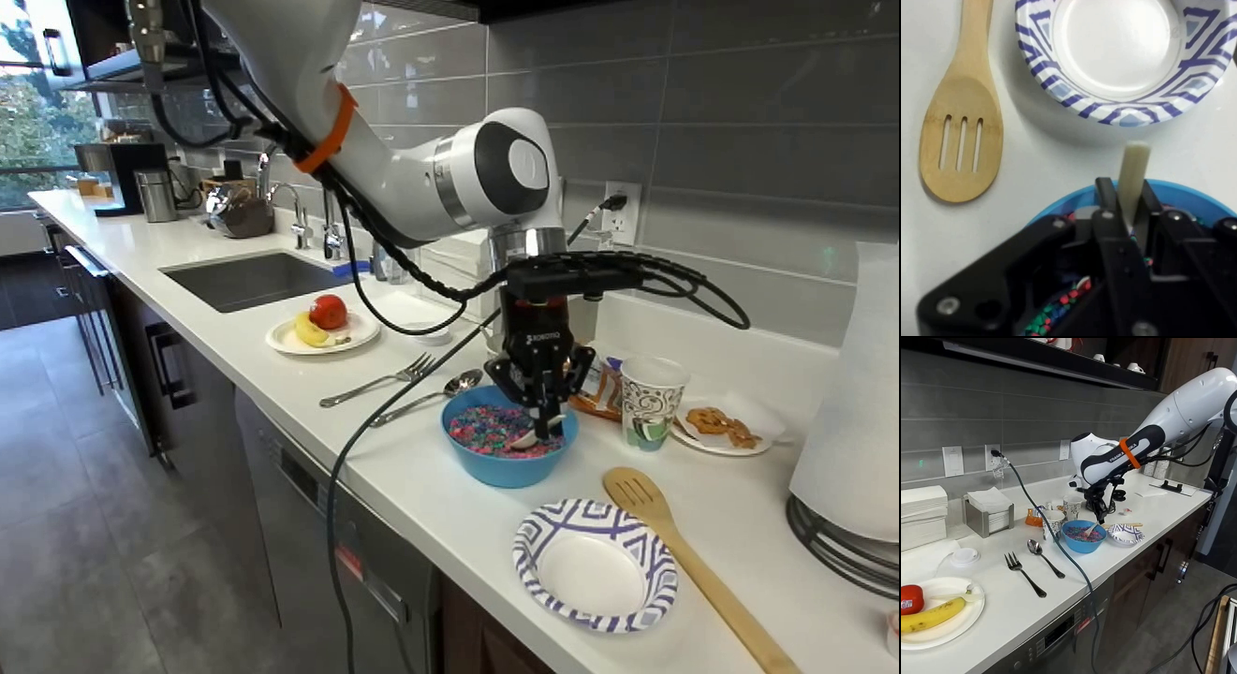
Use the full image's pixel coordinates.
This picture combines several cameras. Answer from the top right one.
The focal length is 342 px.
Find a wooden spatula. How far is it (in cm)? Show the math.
Position in the image: (962, 99)
Edges: (931, 100), (998, 102)
Size in the image = √((998 - 931)² + (102 - 100)²) = 67 px
Real size ≈ 4.9 cm
Distance from the camera = focal length × real size / size in the image = 342 × 4.9 / 67 = 25.0 cm
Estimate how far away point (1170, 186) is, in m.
0.19
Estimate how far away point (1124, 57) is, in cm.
25.9
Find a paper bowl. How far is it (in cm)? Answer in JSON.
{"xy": [1118, 51], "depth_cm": 25.9}
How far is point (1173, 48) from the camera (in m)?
0.26
